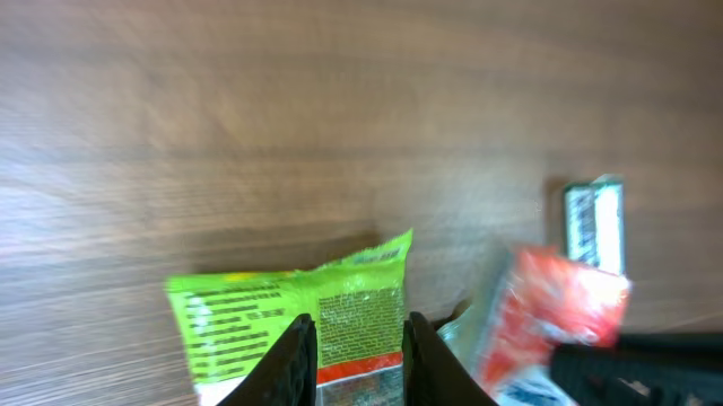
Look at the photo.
Comparing point (497, 244) with point (172, 128), the object at greater depth is point (497, 244).
Between point (643, 36) and point (367, 25), the one more in the foreground is point (367, 25).
The 3D distance between point (172, 128) and point (643, 36) comes to 42.9 centimeters.
The distance from point (505, 194) to point (497, 244) is 4.0 centimeters.
